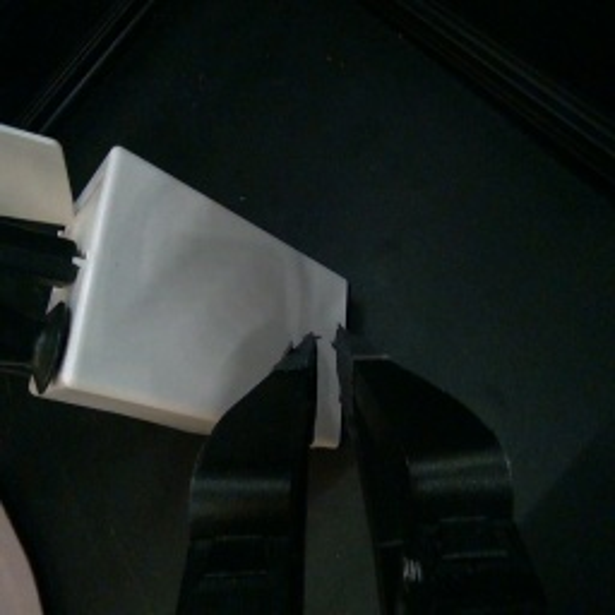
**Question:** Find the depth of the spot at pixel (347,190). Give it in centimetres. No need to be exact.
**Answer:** 27 cm

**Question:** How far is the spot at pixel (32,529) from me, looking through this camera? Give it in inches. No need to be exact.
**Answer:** 10 in

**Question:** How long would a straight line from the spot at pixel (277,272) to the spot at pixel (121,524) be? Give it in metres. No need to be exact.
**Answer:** 0.17 m

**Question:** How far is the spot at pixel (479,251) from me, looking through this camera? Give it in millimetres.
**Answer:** 230 mm

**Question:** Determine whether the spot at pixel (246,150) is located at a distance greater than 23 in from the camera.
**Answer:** no

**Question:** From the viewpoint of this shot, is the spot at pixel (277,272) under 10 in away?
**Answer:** yes

